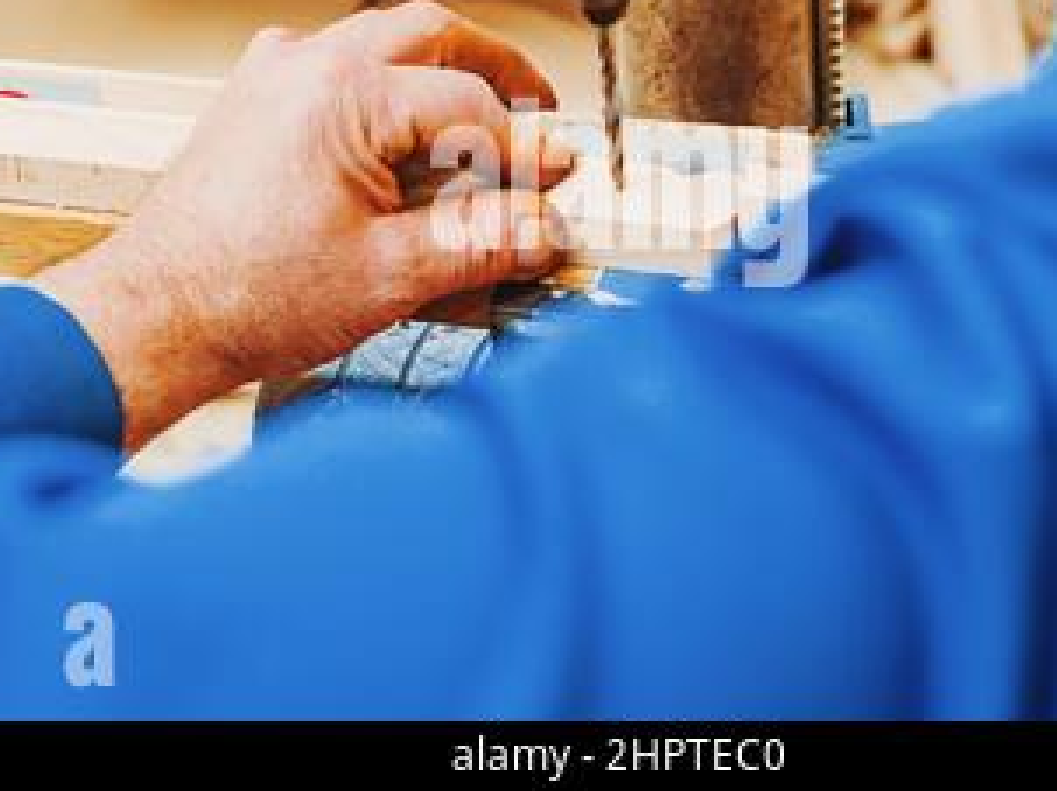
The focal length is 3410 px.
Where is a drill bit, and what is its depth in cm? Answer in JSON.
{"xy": [614, 110], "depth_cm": 126.0}
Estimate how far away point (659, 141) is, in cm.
133.2
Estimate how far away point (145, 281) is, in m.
1.29
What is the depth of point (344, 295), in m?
1.29
